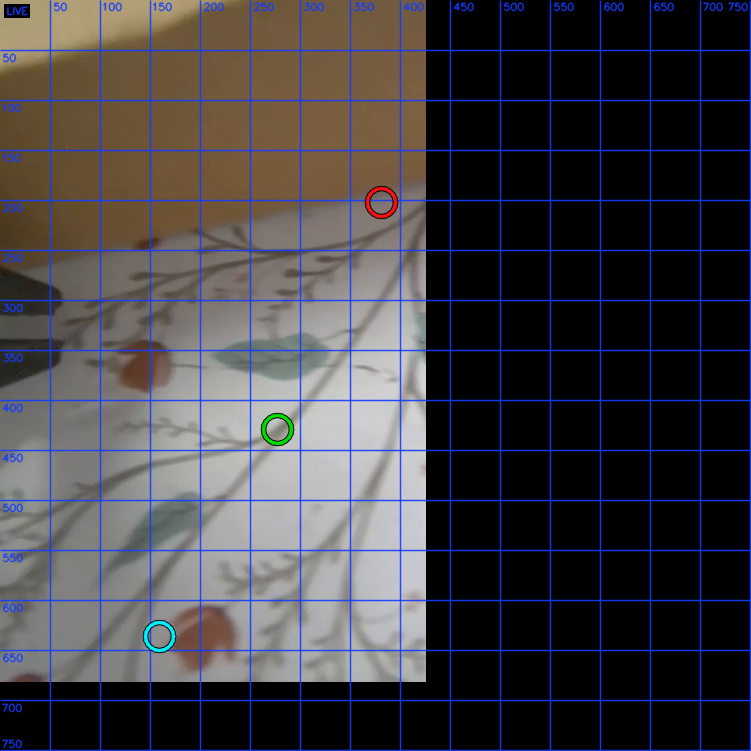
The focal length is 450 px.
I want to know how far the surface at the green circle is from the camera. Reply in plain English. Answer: Relative to the camera, the surface at the green circle sits at a depth of 0.096m.
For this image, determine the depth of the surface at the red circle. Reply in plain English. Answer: The distance from the camera to the surface at the red circle comes out to 0.107m.
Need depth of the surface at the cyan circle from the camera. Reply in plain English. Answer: Relative to the camera, the surface at the cyan circle sits at a depth of 0.089m.
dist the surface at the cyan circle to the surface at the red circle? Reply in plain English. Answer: Between the surface at the cyan circle and the surface at the red circle, the distance is 0.103m.
